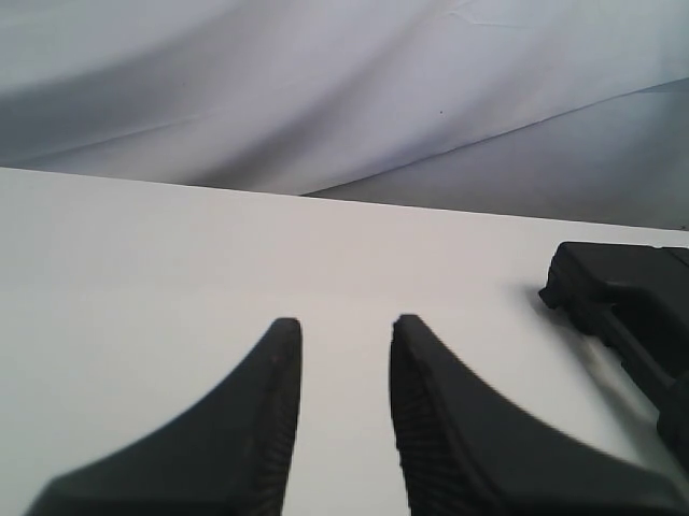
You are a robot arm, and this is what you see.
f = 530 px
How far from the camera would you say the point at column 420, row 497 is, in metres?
The camera is 0.093 metres from the point at column 420, row 497.
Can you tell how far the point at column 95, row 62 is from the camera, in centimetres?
The depth is 89.9 centimetres.
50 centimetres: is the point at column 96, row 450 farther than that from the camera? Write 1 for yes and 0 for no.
0
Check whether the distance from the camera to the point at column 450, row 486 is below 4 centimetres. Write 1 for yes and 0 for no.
0
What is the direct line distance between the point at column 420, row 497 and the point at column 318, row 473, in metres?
My estimate is 0.267 metres.
